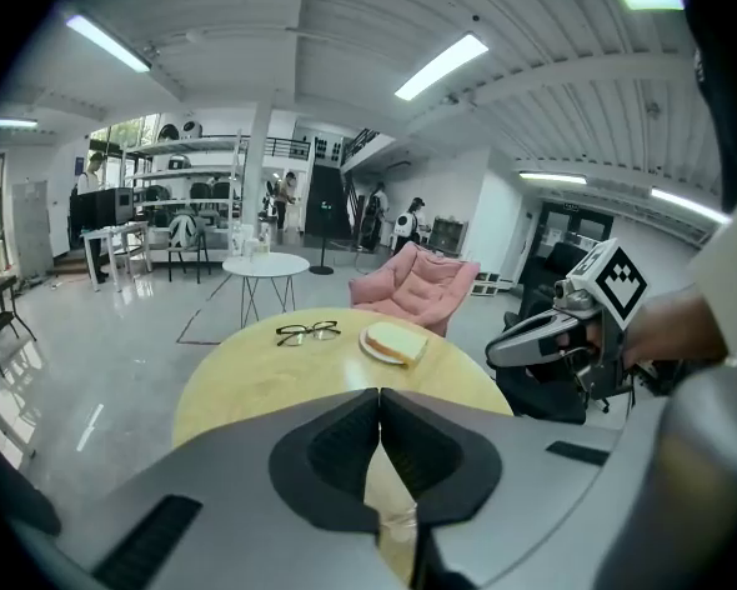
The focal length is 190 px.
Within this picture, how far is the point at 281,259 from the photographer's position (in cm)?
113.5

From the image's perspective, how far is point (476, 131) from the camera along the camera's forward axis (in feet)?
7.42

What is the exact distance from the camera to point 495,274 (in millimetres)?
3359

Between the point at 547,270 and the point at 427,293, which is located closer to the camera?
the point at 547,270

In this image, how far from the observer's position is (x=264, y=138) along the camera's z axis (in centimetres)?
222.9

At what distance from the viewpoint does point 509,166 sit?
275.1 centimetres

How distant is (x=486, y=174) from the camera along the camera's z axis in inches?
107.43

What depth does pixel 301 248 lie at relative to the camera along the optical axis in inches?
129.97

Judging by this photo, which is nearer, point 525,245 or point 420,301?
point 420,301

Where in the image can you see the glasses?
(302, 331)

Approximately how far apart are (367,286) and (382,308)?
18.1cm

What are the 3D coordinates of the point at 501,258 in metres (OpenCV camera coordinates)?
(2.933, -0.820, 3.598)

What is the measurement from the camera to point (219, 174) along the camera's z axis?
212.1 cm

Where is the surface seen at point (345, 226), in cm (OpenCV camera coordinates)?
(-69.9, -204.1, 544.8)

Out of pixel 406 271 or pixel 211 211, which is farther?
pixel 211 211

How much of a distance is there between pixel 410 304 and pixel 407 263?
13.60 inches

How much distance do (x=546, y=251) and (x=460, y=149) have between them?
321.7 centimetres

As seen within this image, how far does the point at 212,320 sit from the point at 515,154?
16.593ft
